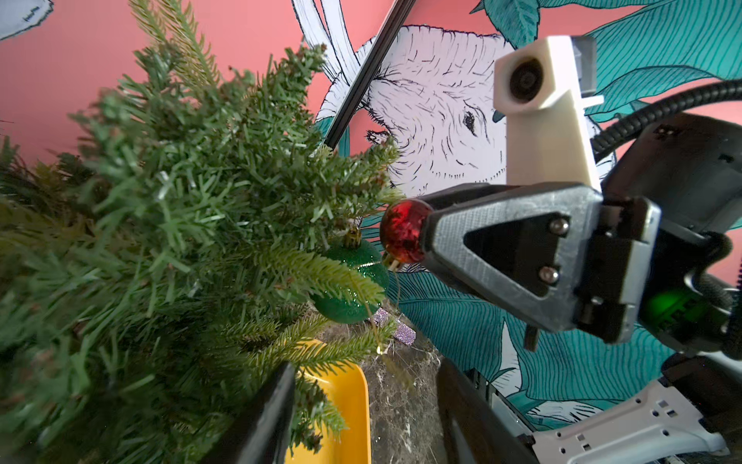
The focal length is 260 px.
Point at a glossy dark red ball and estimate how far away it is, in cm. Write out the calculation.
Position in the image: (403, 221)
Edge pixels: (398, 260), (409, 199)
Size in pixels = sqrt((409 - 398)^2 + (260 - 199)^2) = 62 px
Physical size: about 2.6 cm
Distance = focal length * physical size / size in pixels = 260 * 2.6 / 62 = 10.9 cm
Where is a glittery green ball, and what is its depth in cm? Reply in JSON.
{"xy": [361, 258], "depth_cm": 16.7}
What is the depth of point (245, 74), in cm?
8.3
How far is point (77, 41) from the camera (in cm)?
31.9
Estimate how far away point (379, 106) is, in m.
0.758
